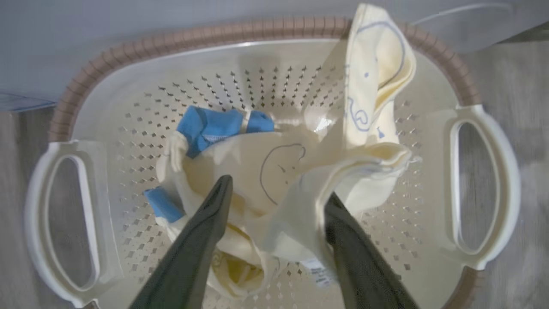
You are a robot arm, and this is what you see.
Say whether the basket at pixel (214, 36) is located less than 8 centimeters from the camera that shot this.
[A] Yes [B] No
B
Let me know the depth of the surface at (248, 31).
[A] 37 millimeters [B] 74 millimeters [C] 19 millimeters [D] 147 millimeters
D
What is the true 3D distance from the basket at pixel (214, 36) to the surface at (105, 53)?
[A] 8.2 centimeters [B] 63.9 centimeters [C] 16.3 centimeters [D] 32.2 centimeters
A
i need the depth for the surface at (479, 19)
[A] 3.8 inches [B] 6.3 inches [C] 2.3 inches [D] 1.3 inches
B
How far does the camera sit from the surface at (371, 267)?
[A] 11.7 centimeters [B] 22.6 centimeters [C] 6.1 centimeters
C
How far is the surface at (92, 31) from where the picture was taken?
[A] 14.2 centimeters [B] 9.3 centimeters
A
